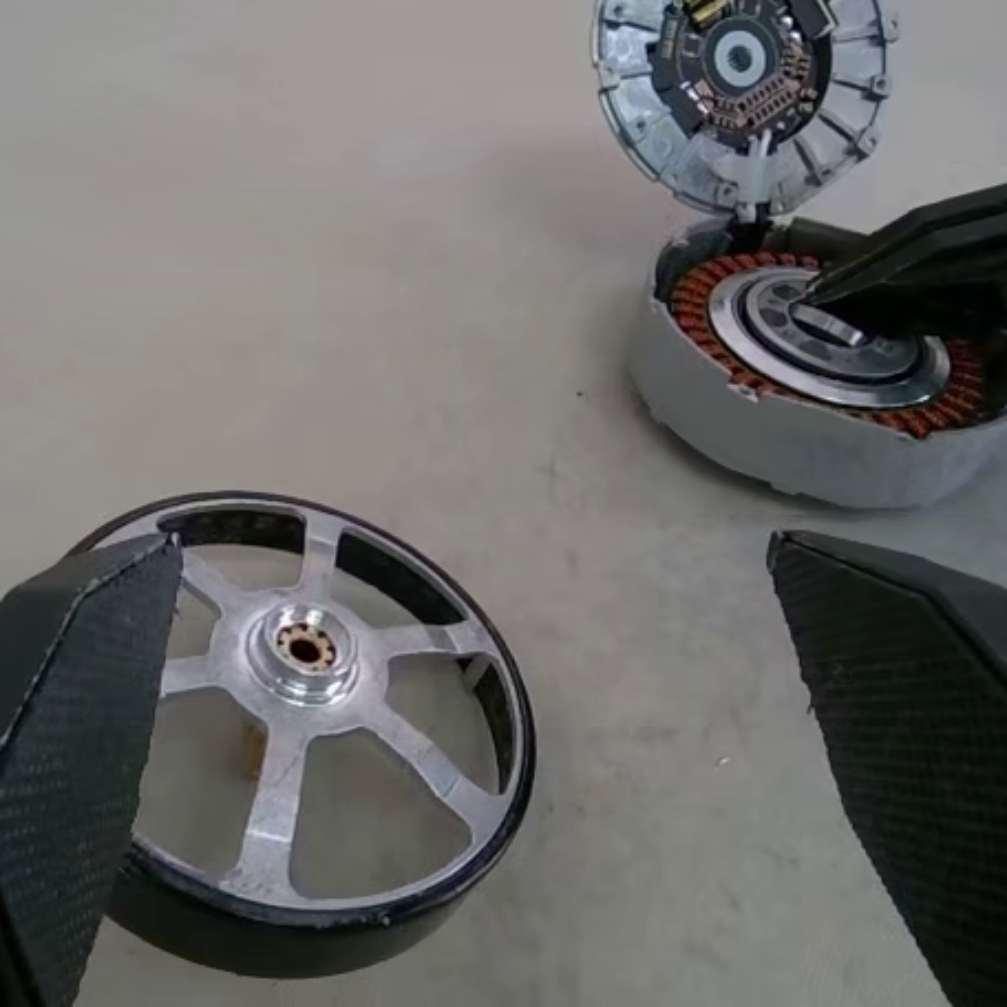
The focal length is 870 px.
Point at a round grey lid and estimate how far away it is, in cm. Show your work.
Pixel: (743, 60)
Edge pixels: (601, 85), (891, 85)
Span in the image = 891 - 601 = 290 px
Physical span: about 6.3 cm
Depth = focal length * physical span / span in the image = 870 * 6.3 / 290 = 18.9 cm
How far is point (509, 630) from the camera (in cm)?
14.1
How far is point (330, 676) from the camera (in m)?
0.104
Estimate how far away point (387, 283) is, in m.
0.199
